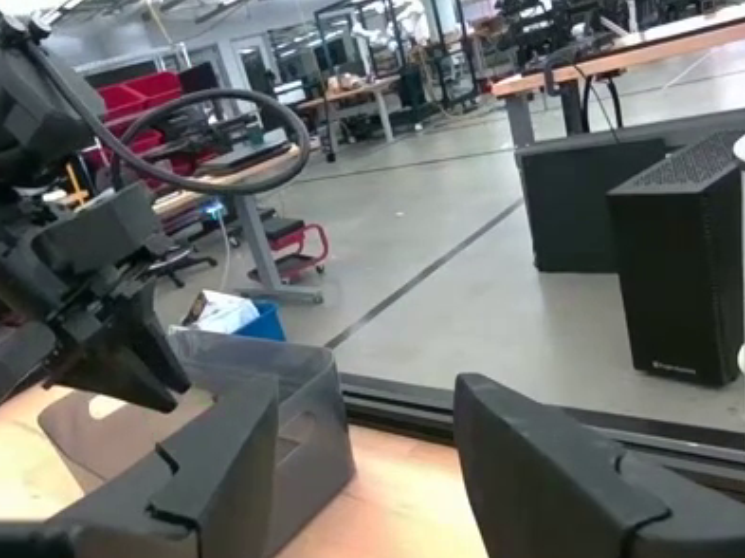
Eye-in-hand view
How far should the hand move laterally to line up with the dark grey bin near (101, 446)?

Left: 0.163 metres

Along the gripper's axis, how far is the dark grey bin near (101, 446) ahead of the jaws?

0.291 metres

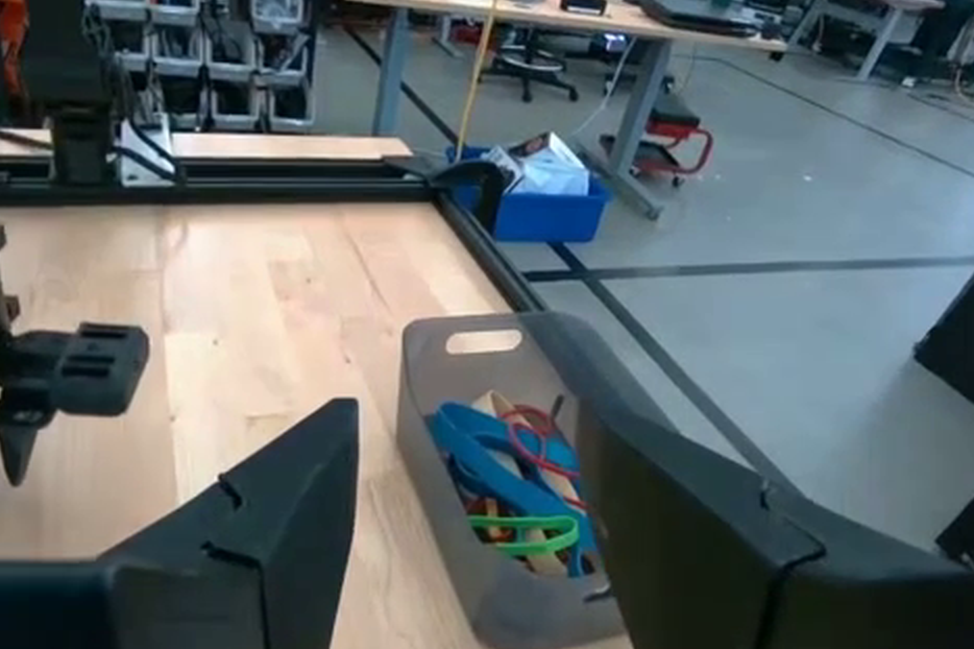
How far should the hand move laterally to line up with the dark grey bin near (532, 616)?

Right: 0.052 metres

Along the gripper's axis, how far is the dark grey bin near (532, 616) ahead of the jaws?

0.155 metres

